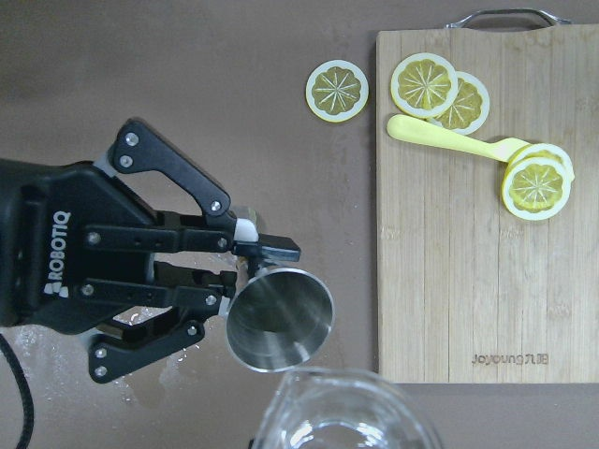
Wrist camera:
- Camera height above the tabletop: 0.421 m.
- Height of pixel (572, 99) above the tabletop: 0.018 m.
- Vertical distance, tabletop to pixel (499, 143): 0.027 m.
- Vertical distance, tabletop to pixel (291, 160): 0.000 m.
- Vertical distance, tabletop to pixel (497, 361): 0.017 m.
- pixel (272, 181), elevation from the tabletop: 0.000 m.
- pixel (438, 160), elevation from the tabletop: 0.018 m.
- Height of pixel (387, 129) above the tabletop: 0.021 m.
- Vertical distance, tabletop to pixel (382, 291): 0.016 m.
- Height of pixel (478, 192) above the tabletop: 0.018 m.
